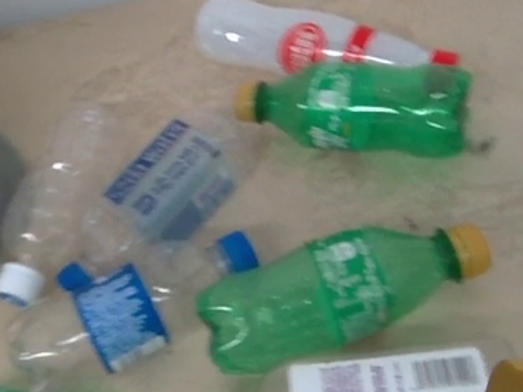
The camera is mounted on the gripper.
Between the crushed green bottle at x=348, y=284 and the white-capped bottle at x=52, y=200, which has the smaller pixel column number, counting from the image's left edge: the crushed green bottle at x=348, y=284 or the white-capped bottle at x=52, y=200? the white-capped bottle
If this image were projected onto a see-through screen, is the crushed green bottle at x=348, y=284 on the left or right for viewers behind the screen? left
